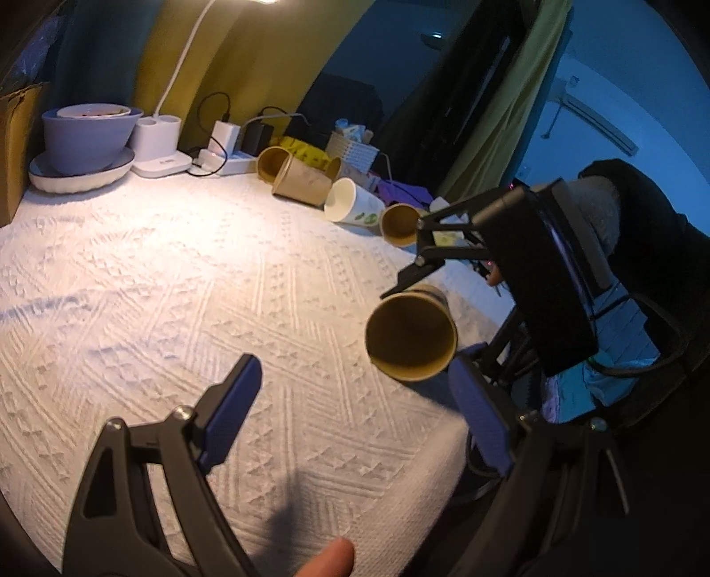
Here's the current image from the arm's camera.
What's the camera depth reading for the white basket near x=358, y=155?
596 mm

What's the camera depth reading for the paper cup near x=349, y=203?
395 mm

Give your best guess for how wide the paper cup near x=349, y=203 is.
60 mm

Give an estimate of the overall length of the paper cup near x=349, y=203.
92 mm

